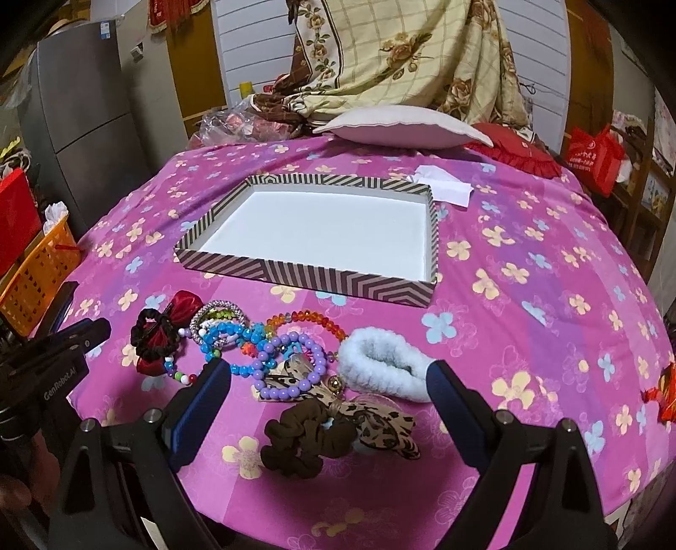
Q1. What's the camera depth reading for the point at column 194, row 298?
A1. 26.0 cm.

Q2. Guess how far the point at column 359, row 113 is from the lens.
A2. 51.8 cm.

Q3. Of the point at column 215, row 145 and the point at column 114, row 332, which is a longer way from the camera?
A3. The point at column 215, row 145.

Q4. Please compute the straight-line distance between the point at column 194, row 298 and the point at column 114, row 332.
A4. 15.1 cm.

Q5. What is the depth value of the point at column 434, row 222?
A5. 30.2 cm.

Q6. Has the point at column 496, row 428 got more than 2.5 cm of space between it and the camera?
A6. Yes.

